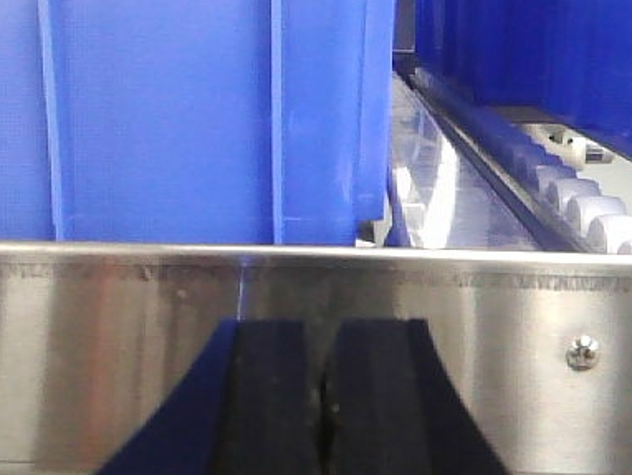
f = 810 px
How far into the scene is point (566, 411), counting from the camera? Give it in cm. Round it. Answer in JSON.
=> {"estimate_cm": 24}
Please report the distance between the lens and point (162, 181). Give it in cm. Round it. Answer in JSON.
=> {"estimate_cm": 25}
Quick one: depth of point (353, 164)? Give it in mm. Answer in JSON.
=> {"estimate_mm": 260}
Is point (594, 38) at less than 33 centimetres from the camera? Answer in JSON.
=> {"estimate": false}
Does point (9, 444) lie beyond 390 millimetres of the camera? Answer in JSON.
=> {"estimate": false}
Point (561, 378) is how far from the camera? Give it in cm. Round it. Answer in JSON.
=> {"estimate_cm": 24}
